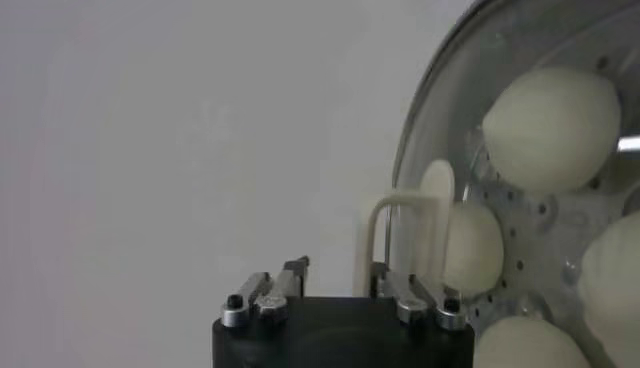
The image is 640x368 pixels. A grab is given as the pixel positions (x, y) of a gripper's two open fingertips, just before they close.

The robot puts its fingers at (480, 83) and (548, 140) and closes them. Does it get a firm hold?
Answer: No

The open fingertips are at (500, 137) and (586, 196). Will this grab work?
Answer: Yes

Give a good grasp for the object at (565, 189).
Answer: [[549, 202], [553, 58]]

